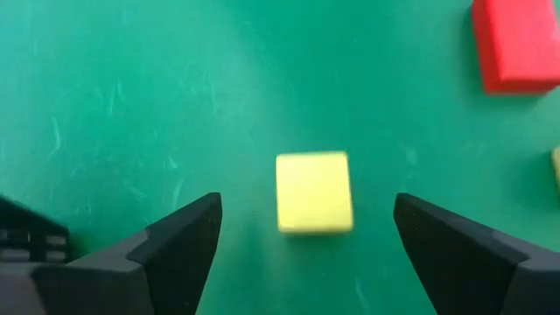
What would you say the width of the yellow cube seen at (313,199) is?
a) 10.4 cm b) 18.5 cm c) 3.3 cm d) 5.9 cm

c

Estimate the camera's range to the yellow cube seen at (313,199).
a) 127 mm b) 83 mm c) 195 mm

a

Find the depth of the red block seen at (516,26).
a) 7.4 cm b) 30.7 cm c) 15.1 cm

c

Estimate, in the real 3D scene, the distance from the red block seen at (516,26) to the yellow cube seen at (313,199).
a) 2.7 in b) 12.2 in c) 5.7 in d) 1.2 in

c

